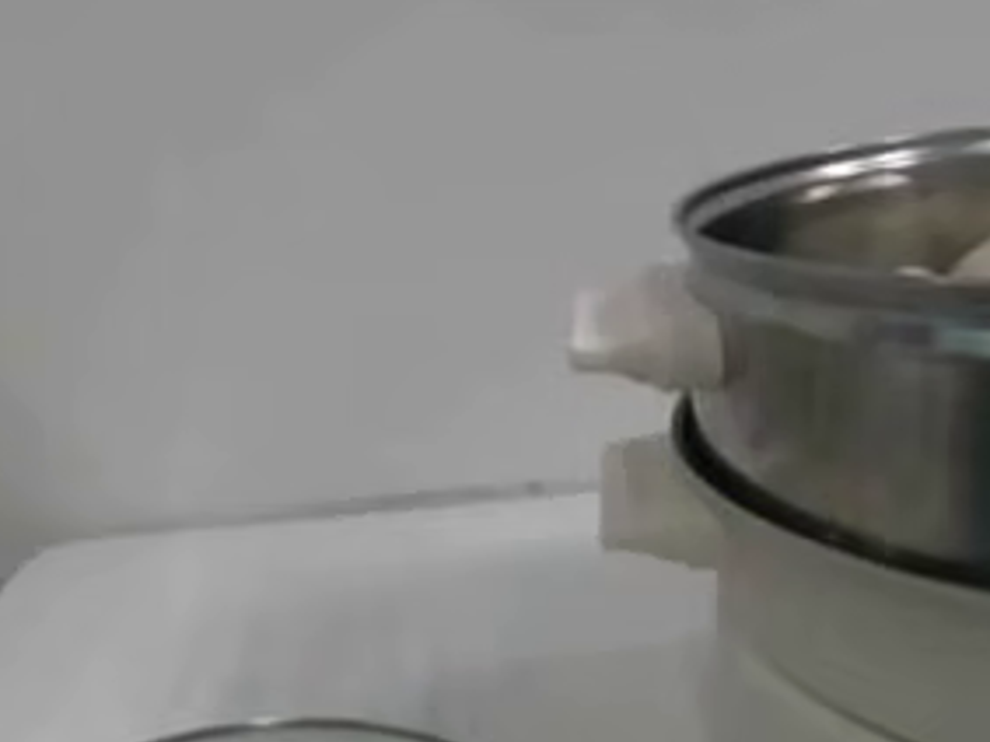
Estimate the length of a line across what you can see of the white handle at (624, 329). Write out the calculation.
Real size ≈ 4.6 cm
Endpoints: (571, 329), (718, 329)
Size in the image = 718 - 571 = 147 px
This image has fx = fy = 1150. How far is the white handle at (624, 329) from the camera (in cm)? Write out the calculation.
Distance = focal length · real size / size in the image = 1150 · 4.6 / 147 = 36.0 cm
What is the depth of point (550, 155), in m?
0.660
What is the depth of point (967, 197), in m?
0.452
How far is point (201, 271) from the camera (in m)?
0.693
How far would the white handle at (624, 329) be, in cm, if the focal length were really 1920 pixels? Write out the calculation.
Distance = focal length · real size / size in the image = 1920 · 4.6 / 147 = 60.1 cm
